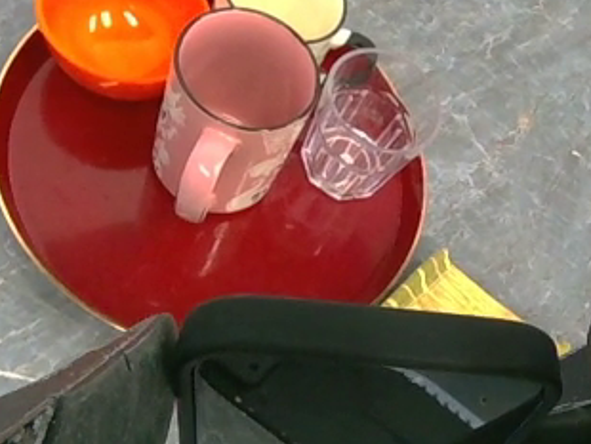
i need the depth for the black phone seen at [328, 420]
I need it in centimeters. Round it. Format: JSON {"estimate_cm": 16}
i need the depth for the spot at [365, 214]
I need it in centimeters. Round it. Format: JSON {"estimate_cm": 57}
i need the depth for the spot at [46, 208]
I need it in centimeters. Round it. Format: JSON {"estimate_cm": 50}
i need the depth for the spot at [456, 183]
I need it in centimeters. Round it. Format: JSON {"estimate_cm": 61}
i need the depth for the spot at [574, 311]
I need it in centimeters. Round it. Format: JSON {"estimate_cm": 59}
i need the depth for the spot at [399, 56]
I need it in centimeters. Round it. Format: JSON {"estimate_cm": 65}
